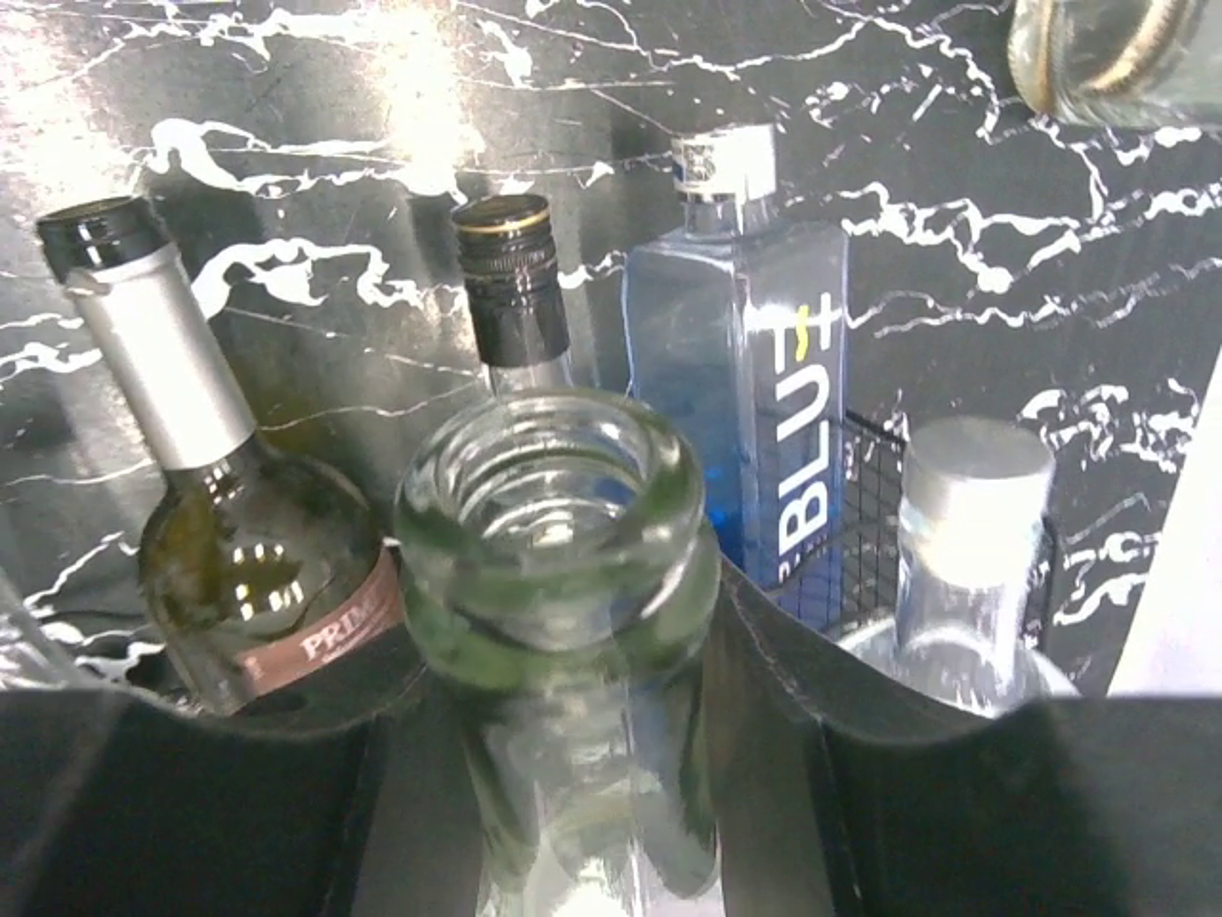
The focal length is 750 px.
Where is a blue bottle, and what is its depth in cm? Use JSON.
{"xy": [732, 297], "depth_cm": 23.2}
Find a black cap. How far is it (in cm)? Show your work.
Location: (117, 230)
Edges: (93, 200), (112, 267)
Apparent size = √((112 - 93)² + (267 - 200)²) = 70 px
Physical size ≈ 1.7 cm
Distance from the camera = focal length × physical size / apparent size = 750 × 1.7 / 70 = 18.2 cm
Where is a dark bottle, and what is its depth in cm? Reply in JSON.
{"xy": [270, 577], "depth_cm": 22.6}
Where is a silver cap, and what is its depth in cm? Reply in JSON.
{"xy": [969, 467], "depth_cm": 17.4}
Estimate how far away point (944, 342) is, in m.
0.370
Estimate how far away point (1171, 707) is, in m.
0.033
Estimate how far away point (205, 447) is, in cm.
21.1
